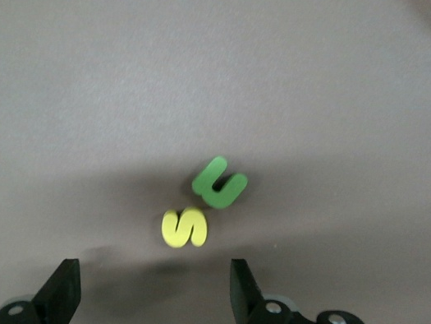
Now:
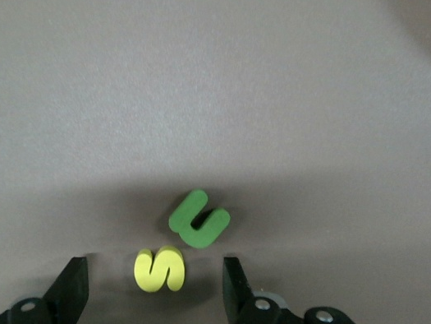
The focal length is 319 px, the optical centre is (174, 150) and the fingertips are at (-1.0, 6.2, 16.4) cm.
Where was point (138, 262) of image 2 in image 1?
[165, 221]
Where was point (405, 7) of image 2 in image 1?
out of view
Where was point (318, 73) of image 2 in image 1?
[327, 49]
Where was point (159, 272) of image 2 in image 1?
[184, 229]
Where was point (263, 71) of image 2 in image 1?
[277, 47]
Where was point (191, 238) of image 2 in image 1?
[212, 200]
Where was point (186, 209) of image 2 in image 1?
[208, 173]
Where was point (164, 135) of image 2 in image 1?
[185, 108]
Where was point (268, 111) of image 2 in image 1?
[281, 84]
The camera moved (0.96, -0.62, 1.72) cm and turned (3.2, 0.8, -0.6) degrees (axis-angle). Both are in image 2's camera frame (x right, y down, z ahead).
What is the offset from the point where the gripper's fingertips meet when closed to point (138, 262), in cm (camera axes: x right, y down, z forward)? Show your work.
In image 1: (165, 221)
Lens distortion: small
With the camera's turn undone = (165, 221) rotated by (-3.2, -0.8, 0.6) degrees = (160, 240)
Shift in x = 160 − 138 = 22 px
Pixels from centre = 160 − 174 = -14 px
Depth = (focal length × move right − pixels from centre × move ahead) ÷ shift = (319 × 0.96 − (-14) × 1.72) ÷ 22 = (306.24 − (-24.08)) ÷ 22 = 330.32 ÷ 22 = 15.0 cm
Right of the camera = (x − centre x) × depth ÷ focal length = (138 − 174) × 15.0 ÷ 319 = -1.7 cm
Down from the camera = (y − centre y) × depth ÷ focal length = (262 − 150) × 15.0 ÷ 319 = 5.3 cm
Offset = (right, down, depth) − fingertips = (-1.7, 5.3, 15.0) − (-1.0, 6.2, 16.4) = (-0.7, -0.9, -1.4) cm
Between the fingers? maybe
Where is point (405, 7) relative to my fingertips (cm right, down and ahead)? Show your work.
In image 1: out of view, so can't triangulate
Depth ≈ 16.8 cm
Right of the camera ≈ 12.3 cm
Down from the camera ≈ -7.6 cm
Offset = (right, down, depth) − fingertips = (12.3, -7.6, 16.8) − (-1.0, 6.2, 16.4) = (13.3, -13.8, 0.4) cm
Between the fingers? no
